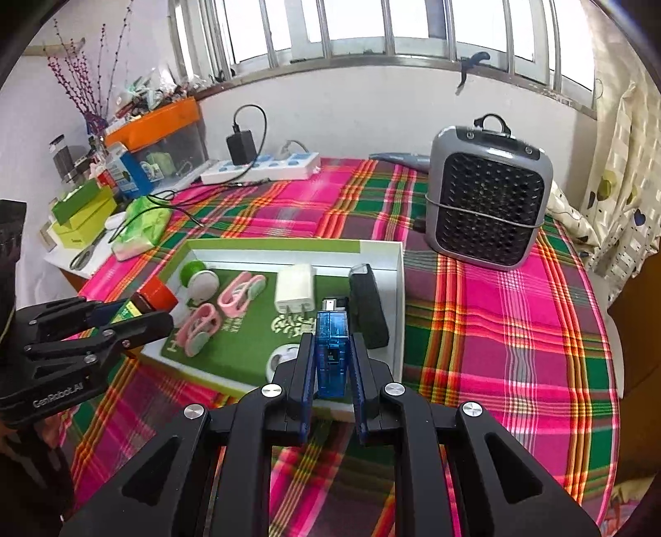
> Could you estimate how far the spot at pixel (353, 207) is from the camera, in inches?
~13.0 in
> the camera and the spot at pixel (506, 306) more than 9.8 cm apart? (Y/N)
Y
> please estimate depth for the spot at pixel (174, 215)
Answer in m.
~0.398 m
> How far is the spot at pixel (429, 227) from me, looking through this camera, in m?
~0.232 m
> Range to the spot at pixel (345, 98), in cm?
~46.8 cm
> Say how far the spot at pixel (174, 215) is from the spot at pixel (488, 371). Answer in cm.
~50.9 cm
